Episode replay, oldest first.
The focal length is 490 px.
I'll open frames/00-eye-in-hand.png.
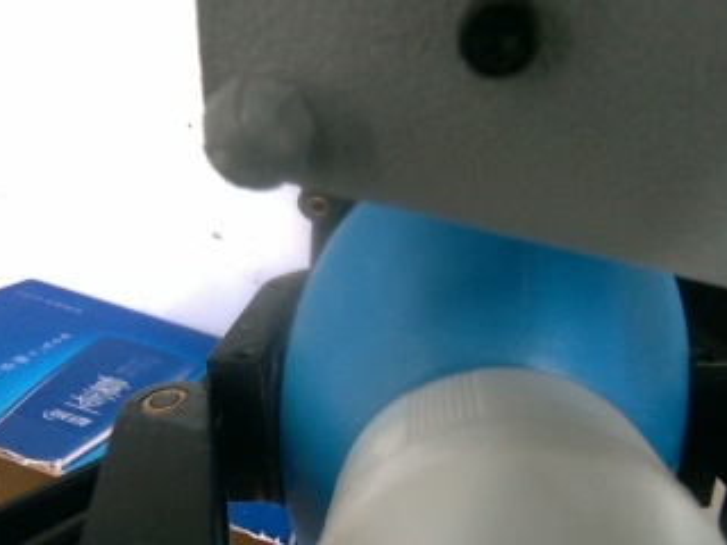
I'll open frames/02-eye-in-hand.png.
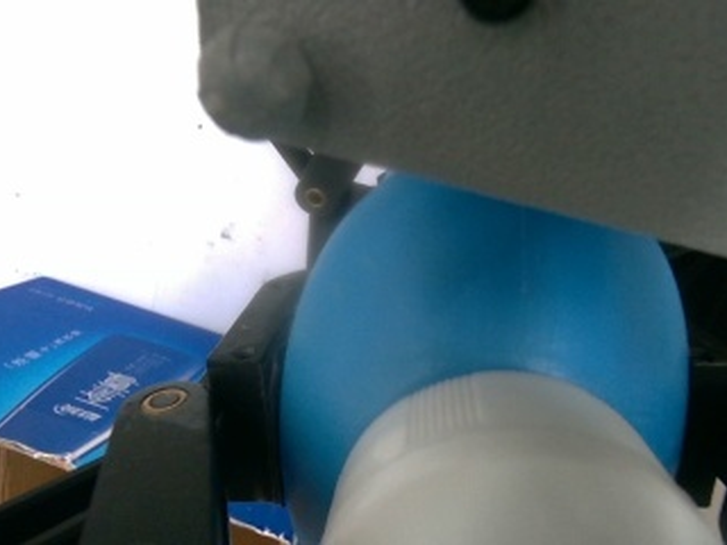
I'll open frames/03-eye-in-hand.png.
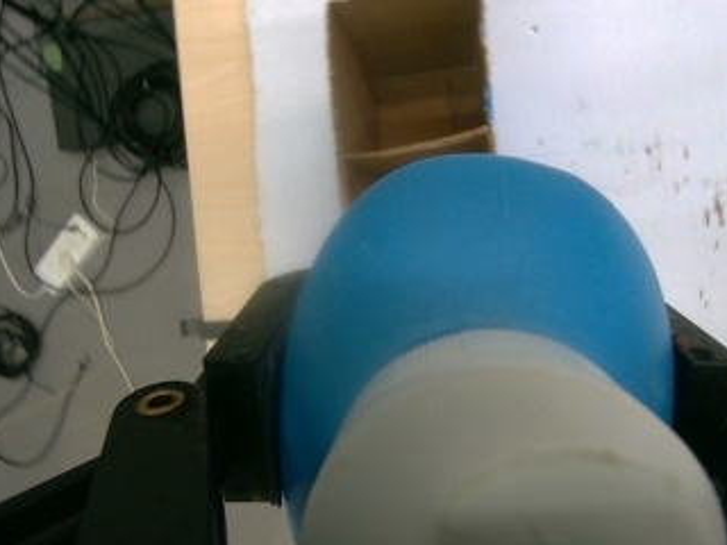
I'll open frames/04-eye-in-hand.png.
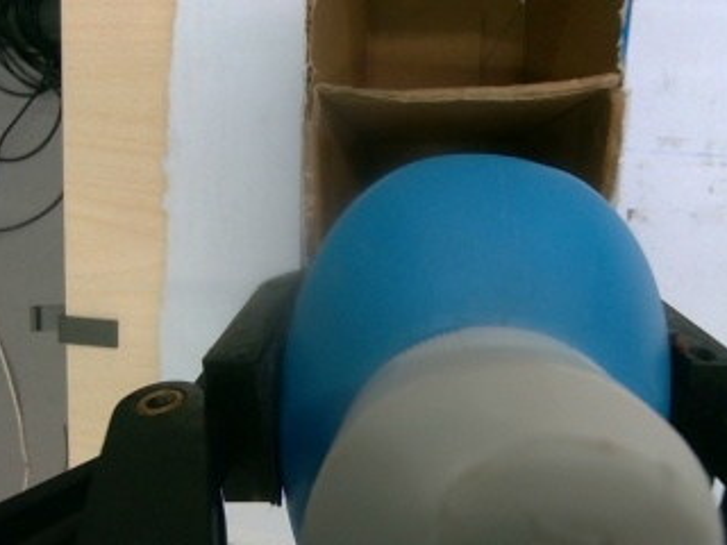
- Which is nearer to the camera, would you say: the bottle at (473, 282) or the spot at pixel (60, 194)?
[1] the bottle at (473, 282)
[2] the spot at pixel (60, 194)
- 1
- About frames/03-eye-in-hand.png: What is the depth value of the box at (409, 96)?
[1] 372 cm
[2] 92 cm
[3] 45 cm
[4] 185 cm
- 3
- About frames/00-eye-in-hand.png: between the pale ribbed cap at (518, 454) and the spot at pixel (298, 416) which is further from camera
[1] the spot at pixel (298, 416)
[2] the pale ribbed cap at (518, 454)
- 1
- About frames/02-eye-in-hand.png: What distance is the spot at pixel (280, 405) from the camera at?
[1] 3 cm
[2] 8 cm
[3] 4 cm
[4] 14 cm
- 2
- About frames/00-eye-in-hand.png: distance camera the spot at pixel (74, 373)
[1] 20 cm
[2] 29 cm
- 2
